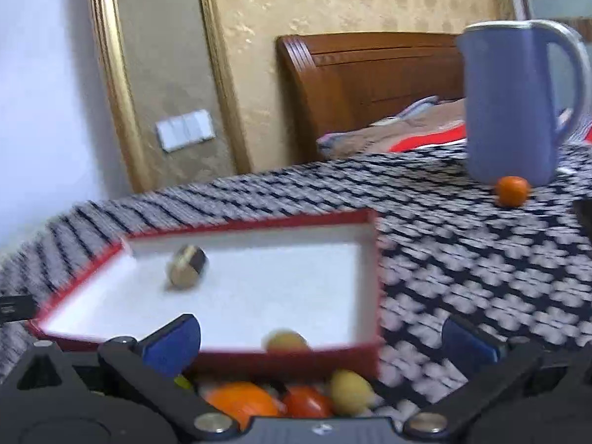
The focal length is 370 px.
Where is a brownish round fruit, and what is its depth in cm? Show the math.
Position in the image: (188, 265)
Endpoints: (171, 259), (201, 274)
Apparent size = √((201 − 171)² + (274 − 259)²) = 34 px
Real size ≈ 3.4 cm
Distance = focal length × real size / apparent size = 370 × 3.4 / 34 = 37.0 cm
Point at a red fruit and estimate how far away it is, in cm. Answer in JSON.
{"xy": [307, 401], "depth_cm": 18.7}
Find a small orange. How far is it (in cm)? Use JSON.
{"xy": [513, 190], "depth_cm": 39.5}
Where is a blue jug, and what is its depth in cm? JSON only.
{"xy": [514, 104], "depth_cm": 42.7}
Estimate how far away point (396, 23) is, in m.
1.63
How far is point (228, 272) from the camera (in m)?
0.37
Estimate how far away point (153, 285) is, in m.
0.37
